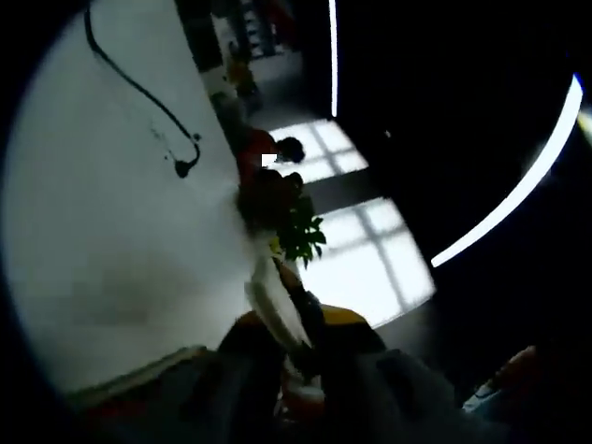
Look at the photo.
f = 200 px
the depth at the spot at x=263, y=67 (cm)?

roughly 351.4 centimeters

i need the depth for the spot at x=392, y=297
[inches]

roughly 92.2 inches

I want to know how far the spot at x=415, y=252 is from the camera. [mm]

roughly 2592 millimeters

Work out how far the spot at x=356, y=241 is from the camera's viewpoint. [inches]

roughly 107.6 inches

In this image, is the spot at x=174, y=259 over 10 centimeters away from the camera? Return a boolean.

true

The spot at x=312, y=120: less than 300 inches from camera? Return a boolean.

true

